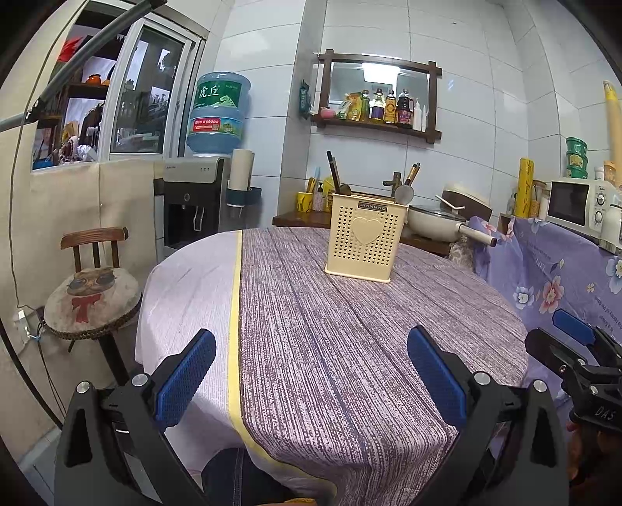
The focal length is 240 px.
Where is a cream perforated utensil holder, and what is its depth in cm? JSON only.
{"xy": [364, 241], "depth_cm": 43.4}
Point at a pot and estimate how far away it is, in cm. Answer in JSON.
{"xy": [439, 226], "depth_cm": 87.1}
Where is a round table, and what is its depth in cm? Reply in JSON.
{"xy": [334, 350], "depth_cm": 25.2}
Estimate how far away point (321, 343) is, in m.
0.263
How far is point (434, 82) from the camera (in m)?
0.996
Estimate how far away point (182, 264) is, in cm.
41.6
